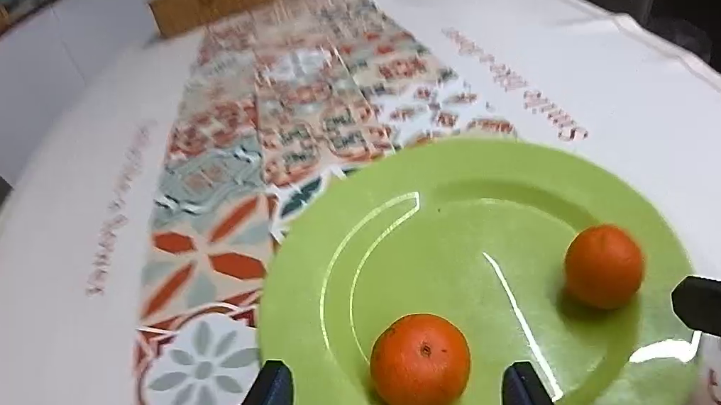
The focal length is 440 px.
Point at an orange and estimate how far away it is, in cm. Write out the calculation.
Location: (420, 360)
Opposite edges: (384, 401), (457, 328)
Size in pixels = √((457 - 384)² + (401 - 328)²) = 103 px
True size ≈ 4.0 cm
Depth = focal length · true size / size in pixels = 440 · 4.0 / 103 = 17.1 cm
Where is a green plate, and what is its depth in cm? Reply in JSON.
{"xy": [459, 229], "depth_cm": 24.5}
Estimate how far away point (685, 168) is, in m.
0.27
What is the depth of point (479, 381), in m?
0.18
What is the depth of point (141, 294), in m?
0.26
